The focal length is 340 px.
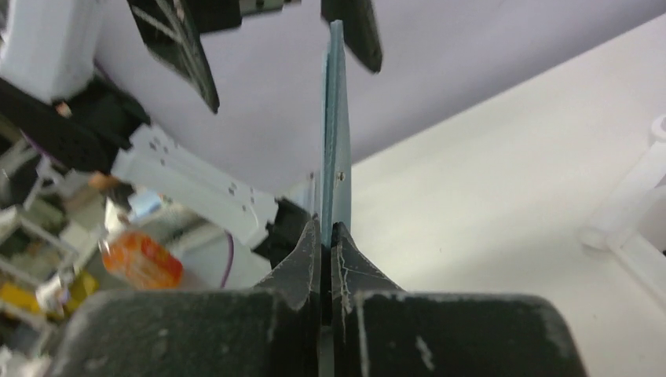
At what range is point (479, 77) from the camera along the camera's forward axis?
65.9 cm

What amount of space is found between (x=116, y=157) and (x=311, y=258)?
0.361 meters

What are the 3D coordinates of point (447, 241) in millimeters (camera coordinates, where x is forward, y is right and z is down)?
(467, 160, 71)

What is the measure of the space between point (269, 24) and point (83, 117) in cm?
36.5

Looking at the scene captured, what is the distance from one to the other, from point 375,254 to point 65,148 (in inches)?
16.14

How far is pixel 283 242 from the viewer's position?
448mm

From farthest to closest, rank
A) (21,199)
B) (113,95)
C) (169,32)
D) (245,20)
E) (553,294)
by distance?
(245,20) > (21,199) > (113,95) > (553,294) > (169,32)

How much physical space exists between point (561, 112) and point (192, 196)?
0.547 meters

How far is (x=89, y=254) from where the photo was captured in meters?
3.915

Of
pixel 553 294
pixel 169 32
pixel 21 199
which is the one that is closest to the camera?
pixel 169 32

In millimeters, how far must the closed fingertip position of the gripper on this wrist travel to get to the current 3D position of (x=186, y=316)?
118

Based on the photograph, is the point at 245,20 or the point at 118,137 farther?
the point at 245,20

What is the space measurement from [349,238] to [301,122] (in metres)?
0.628

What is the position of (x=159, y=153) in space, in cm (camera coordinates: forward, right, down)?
(39.5, -20.0, -4.2)

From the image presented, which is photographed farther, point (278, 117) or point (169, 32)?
point (278, 117)

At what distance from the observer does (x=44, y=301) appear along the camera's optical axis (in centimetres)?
284.9

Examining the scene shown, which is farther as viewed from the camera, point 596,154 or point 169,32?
point 596,154

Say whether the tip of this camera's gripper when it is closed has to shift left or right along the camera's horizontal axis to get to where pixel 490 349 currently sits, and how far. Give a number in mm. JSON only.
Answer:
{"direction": "right", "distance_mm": 16}

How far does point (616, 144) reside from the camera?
0.431 metres

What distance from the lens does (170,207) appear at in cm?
91.7

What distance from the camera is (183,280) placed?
772 millimetres

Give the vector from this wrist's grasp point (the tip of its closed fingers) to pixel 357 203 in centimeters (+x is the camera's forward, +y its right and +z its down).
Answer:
(48.3, 5.1, 0.8)

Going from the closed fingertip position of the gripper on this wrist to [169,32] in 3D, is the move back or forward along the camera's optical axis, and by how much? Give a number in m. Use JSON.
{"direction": "forward", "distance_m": 0.029}

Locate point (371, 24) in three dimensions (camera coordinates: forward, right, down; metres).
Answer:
(0.184, 0.022, -0.090)

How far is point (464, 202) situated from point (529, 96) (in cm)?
24.2

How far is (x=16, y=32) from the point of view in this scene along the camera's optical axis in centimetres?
29.2

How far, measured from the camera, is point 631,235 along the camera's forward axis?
1.020ft
